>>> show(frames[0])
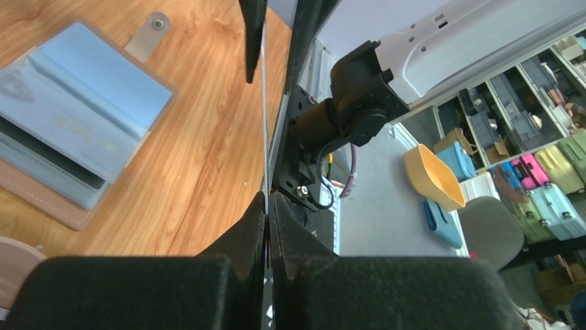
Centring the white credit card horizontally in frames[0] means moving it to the right.
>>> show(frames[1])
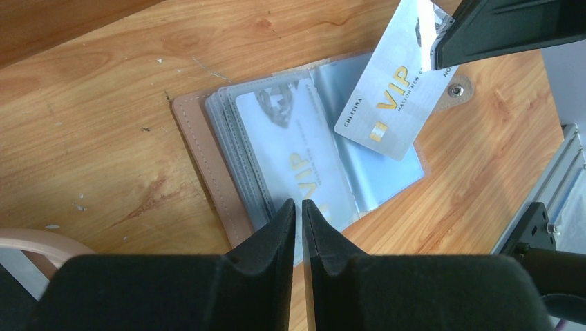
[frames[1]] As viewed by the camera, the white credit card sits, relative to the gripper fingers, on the right.
